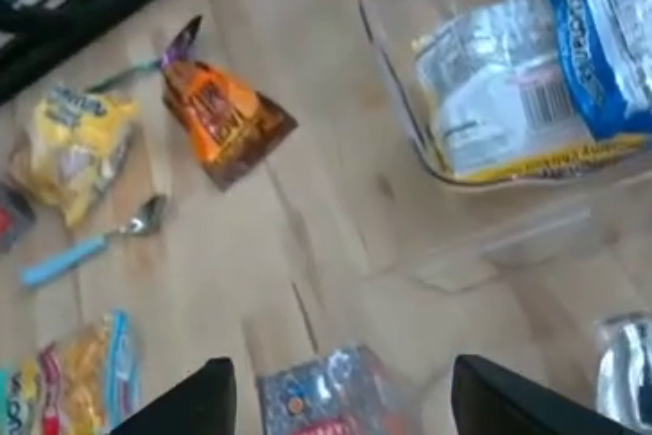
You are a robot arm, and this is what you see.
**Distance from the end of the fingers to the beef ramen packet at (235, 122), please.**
About 38.9 cm

